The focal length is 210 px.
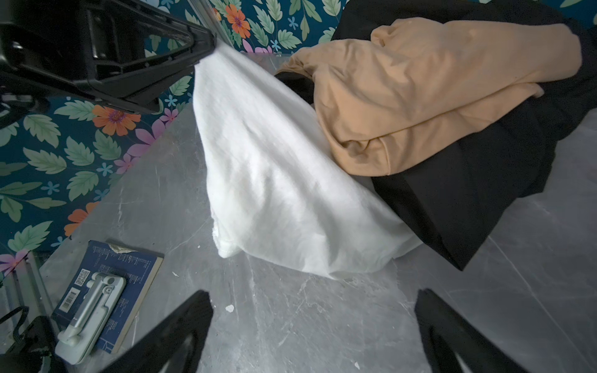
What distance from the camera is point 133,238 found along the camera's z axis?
1.373ft

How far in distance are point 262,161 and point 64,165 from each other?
665 millimetres

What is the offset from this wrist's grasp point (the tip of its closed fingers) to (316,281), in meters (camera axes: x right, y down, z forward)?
(0.008, 0.073, 0.178)

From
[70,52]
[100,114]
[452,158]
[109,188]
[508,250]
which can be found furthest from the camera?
[109,188]

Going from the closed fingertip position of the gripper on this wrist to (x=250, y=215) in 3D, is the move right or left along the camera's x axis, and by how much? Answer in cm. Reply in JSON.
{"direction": "left", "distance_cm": 4.4}

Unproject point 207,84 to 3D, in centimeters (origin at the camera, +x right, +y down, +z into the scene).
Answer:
(-8.0, -7.0, 16.2)

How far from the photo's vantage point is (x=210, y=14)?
2.069 ft

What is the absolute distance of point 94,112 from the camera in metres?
0.519

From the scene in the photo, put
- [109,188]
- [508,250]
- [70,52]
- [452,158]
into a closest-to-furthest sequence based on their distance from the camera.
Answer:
[70,52]
[452,158]
[508,250]
[109,188]

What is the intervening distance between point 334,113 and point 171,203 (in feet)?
1.320

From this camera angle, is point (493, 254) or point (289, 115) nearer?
point (289, 115)

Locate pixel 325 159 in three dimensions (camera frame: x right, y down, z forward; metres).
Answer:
(0.012, -0.016, 0.170)

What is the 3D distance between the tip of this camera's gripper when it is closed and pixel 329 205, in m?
0.088

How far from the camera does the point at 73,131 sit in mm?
501

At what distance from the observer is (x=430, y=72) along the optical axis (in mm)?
210

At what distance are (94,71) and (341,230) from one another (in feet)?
0.677

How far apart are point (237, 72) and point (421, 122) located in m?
0.171

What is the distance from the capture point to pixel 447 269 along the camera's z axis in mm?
235

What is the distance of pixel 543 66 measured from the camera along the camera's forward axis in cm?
19.0

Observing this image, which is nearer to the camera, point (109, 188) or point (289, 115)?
point (289, 115)

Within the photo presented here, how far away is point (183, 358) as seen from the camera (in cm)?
8.1

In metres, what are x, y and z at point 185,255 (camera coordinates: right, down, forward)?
(-0.216, 0.122, 0.358)

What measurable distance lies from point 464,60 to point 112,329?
577mm

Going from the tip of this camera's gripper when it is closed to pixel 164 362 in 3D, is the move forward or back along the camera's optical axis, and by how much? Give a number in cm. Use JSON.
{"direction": "back", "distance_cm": 2.3}

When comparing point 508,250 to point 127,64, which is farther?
point 508,250

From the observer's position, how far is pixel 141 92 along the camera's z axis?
160 millimetres

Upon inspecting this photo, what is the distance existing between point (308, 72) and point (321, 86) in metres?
0.068
